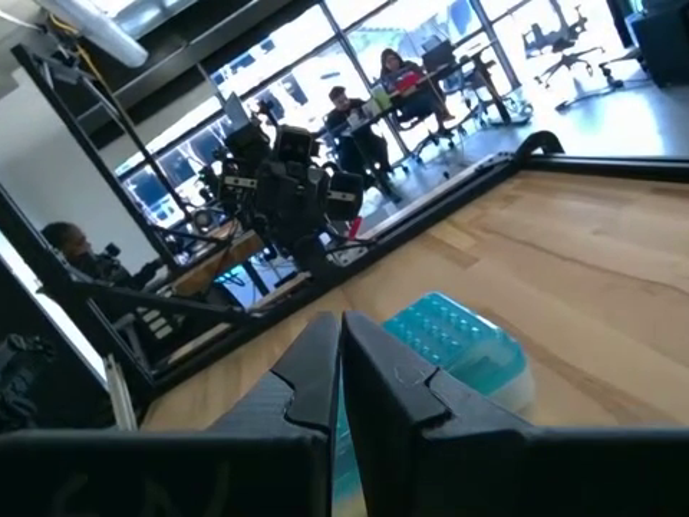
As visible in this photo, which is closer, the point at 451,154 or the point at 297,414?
the point at 297,414

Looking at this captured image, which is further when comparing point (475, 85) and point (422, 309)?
point (475, 85)

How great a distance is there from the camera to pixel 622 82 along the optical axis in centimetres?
368.6

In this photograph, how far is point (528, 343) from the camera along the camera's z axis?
39.8cm

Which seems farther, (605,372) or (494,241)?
(494,241)

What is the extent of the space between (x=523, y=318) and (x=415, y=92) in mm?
4081

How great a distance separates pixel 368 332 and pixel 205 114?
4.446 meters

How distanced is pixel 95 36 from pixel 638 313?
3.732m

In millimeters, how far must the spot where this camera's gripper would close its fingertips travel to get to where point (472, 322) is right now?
272

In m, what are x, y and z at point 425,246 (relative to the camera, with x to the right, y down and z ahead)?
(0.119, -0.018, 0.711)

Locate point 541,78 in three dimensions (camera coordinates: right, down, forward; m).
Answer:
(1.718, -1.580, 4.243)

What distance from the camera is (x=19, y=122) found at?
3295 millimetres

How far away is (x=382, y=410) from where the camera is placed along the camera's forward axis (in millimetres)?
74

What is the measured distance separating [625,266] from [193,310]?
587 mm

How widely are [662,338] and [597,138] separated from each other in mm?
3188

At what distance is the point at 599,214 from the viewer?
0.524 metres

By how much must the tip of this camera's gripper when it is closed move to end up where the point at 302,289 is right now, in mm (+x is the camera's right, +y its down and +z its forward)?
(-73, 33, 665)

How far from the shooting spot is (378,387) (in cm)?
7.6

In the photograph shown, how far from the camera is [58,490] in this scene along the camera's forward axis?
33 millimetres

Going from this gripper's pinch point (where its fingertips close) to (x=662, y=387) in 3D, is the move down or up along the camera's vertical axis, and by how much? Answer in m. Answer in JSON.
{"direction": "down", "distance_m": 0.060}

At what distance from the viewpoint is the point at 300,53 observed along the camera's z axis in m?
4.283

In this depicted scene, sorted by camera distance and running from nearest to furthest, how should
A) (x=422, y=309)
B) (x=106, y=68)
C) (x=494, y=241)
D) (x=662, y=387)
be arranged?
(x=662, y=387)
(x=422, y=309)
(x=494, y=241)
(x=106, y=68)

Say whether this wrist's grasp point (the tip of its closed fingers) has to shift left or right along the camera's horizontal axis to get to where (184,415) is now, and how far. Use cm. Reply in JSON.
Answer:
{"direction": "left", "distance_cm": 22.7}

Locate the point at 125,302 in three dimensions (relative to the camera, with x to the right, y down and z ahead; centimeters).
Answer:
(-35.4, 7.1, 72.8)

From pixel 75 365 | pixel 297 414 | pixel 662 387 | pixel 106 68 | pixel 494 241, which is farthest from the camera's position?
pixel 106 68

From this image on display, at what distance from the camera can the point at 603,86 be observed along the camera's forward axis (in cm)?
379.2

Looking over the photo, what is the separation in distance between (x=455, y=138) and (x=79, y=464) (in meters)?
4.537
